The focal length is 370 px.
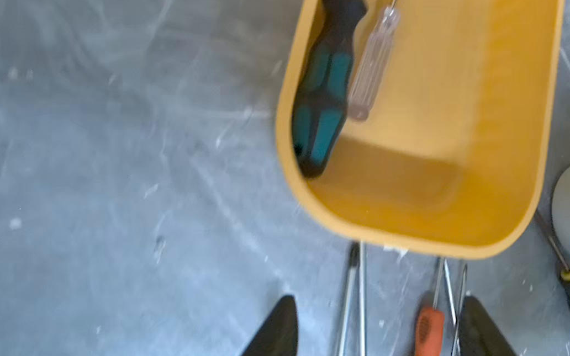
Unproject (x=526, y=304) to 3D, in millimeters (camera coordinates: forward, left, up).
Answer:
(284, -195, -97)

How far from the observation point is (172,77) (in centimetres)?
21.7

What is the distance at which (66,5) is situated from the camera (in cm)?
20.5

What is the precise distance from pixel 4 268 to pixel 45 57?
0.303ft

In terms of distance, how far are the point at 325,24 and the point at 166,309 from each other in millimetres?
169

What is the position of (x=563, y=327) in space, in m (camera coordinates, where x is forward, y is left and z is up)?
(0.293, -0.236, -0.120)

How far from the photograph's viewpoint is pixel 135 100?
21.5cm

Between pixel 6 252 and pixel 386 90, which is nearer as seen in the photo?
pixel 6 252

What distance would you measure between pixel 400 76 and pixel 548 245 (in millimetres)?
192

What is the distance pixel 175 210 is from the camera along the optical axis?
22.4 cm

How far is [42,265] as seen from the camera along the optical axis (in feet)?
0.703

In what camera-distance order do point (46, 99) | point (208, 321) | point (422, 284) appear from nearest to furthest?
point (46, 99) → point (208, 321) → point (422, 284)

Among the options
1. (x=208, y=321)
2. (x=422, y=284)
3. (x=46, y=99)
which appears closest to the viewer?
(x=46, y=99)

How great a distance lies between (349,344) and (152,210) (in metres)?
0.141

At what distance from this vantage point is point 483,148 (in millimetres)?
246

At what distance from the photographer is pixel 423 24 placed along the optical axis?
24.6cm

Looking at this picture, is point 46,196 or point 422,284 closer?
point 46,196

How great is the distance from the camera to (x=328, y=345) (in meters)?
0.248

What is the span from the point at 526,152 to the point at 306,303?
0.163 metres

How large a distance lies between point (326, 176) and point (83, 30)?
5.83 inches

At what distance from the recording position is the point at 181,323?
229 millimetres

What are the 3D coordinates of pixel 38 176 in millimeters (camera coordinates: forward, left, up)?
(210, 112, 4)
